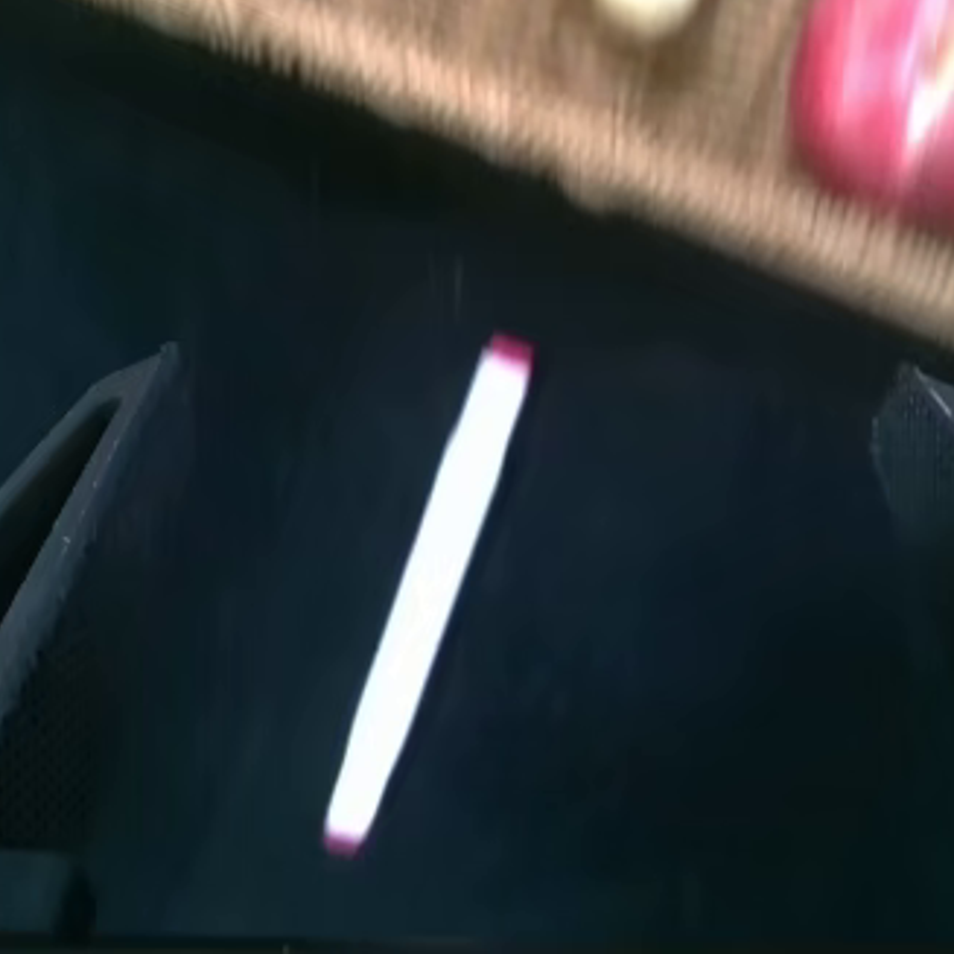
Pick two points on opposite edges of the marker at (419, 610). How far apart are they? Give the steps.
Actual size ≈ 16.7 cm
Opposite edges: (334, 853), (516, 339)
Apparent size = √((516 - 334)² + (853 - 339)²) = 545 px
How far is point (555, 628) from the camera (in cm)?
27.9
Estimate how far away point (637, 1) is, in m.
0.204
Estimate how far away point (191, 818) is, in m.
0.288
